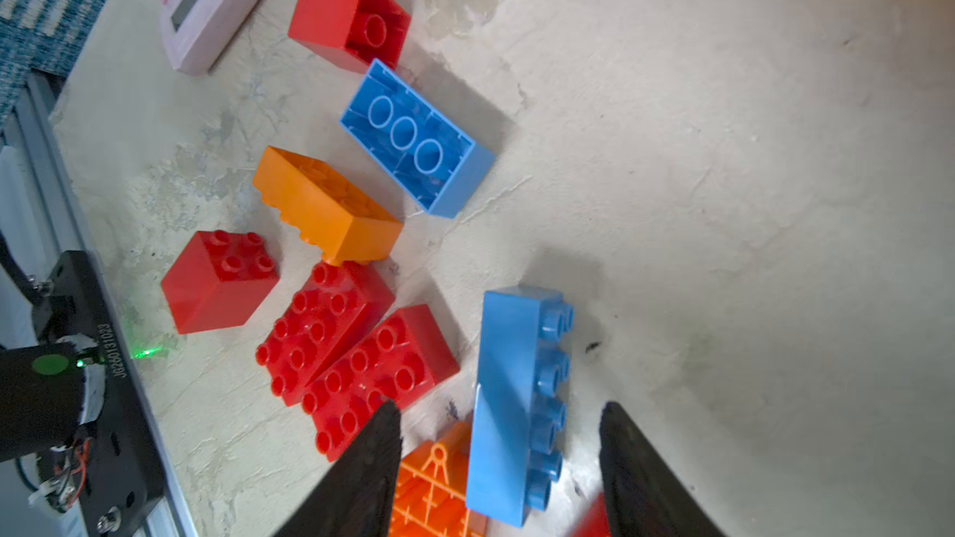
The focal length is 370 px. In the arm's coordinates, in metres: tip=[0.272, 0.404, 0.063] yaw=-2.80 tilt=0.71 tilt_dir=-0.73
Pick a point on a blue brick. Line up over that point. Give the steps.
Blue brick: pixel (515, 408)
Going straight down, the gripper lands at: (532, 402)
Offset right in the image: about -0.005 m
Offset up in the image: about -0.002 m
Image right, in the arm's axes = (cos(yaw), sin(yaw)) = (cos(-2.80), sin(-2.80)) = (-0.942, -0.335)
Image up, in the arm's axes = (-sin(yaw), cos(yaw)) = (0.335, -0.942)
Move = offset right * image right + offset up * image up = -0.005 * (-0.942, -0.335) + (-0.002) * (0.335, -0.942) = (0.004, 0.004) m
Goal = tip + move = (0.272, 0.404) + (0.004, 0.004) = (0.276, 0.408) m
Distance to move = sqrt(0.004^2 + 0.004^2) = 0.006 m
Lined up before the move (within 0.02 m)? 0.006 < 0.02, so yes
